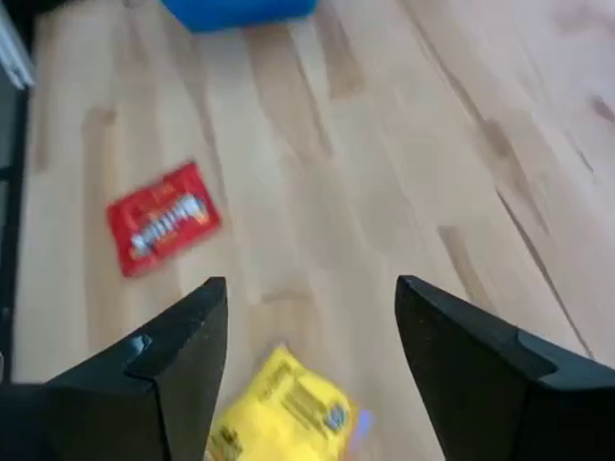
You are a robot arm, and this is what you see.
**Cutting a taut straight cable from the camera to each object, which object, the red packet at (164, 217) or the crinkled yellow packet at (290, 423), gets the longer cable?**
The red packet

**In a left-to-right mirrored copy of this picture, which half holds the red packet at (164, 217): right or left?**
Right

**To start with the rightmost of the two items in the image, which should the arm pick up, the crinkled yellow packet at (290, 423) or the red packet at (164, 217)?**
The crinkled yellow packet

**Suppose the picture is drawn on a screen starting at its top row. Which shows up first, the crinkled yellow packet at (290, 423) or the red packet at (164, 217)?**
The red packet

**Subtracting the camera distance of the red packet at (164, 217) from that of the crinkled yellow packet at (290, 423), is the result positive or negative?**
Negative

